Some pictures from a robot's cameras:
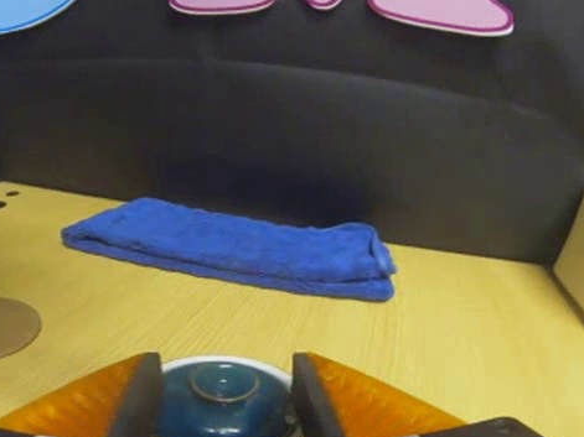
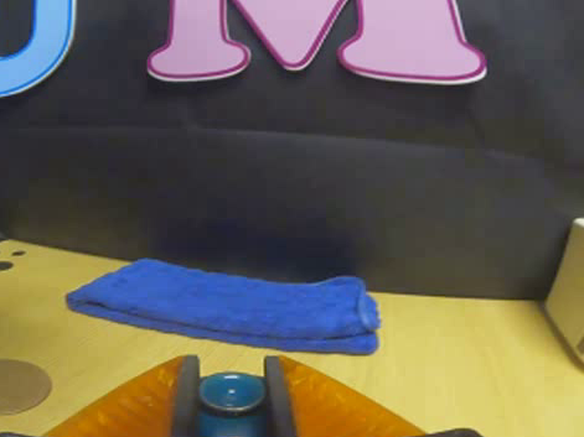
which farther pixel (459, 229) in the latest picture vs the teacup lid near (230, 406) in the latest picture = pixel (459, 229) in the latest picture
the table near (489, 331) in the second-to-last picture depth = 29.3 centimeters
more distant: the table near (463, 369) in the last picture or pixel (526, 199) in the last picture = pixel (526, 199) in the last picture
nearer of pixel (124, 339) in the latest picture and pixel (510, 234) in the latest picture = pixel (124, 339) in the latest picture
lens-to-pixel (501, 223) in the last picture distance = 40.2 centimeters
